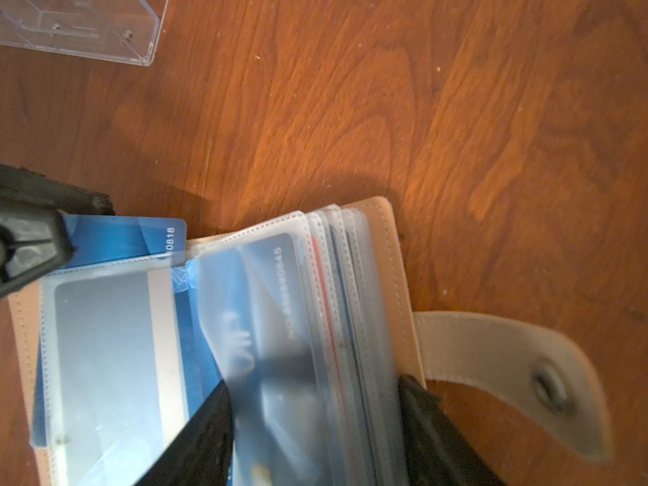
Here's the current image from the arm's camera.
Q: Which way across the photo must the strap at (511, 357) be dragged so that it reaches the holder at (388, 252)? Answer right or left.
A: left
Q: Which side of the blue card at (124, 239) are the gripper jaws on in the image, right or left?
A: right
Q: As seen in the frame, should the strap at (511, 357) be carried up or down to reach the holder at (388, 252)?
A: up
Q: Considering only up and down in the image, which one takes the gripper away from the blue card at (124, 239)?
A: down
